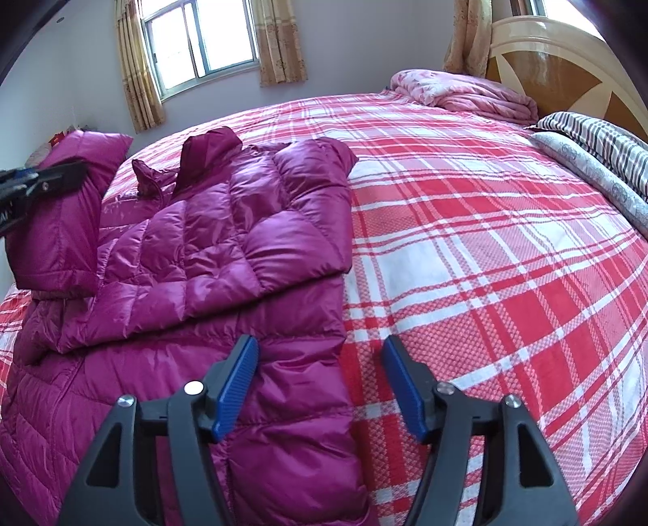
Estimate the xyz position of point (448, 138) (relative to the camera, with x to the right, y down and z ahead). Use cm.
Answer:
(24.8, -26.1, 36.4)

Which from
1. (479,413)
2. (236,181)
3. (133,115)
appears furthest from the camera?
(133,115)

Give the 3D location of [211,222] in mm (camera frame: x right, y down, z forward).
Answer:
(-84, -44, 182)

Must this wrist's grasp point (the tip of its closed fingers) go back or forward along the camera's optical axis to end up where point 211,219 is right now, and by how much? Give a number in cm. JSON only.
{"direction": "forward", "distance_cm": 5.5}

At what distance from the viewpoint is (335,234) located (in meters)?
0.150

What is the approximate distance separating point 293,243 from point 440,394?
4.32 inches

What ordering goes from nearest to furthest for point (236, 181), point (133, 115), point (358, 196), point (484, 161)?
point (236, 181)
point (358, 196)
point (484, 161)
point (133, 115)

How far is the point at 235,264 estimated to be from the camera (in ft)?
0.475

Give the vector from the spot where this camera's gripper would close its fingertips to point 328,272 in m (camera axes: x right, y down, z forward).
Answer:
(0.005, -0.039, 0.006)

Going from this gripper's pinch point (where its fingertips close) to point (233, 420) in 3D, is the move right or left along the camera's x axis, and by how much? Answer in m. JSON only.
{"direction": "left", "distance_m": 0.031}

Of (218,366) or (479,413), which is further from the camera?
(218,366)

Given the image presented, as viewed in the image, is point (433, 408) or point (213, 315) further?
point (213, 315)

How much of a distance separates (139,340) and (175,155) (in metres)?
0.645

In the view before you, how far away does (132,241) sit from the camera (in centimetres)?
18.6

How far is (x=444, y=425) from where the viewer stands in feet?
0.179

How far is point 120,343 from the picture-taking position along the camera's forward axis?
0.120 metres

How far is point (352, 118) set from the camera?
1.665ft

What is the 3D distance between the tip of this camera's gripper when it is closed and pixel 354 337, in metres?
0.020

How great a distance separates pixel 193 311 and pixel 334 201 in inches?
4.57

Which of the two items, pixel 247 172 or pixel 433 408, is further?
pixel 247 172

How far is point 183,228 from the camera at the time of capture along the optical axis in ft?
0.611

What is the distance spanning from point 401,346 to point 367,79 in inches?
87.86

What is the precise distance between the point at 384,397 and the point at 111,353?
0.164 metres

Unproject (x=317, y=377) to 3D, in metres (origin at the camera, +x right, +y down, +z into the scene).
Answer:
(0.000, 0.042, 0.097)

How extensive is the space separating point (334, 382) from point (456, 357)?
66mm

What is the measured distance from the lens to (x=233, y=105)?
1.669 meters

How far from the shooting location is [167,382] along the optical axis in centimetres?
10.1
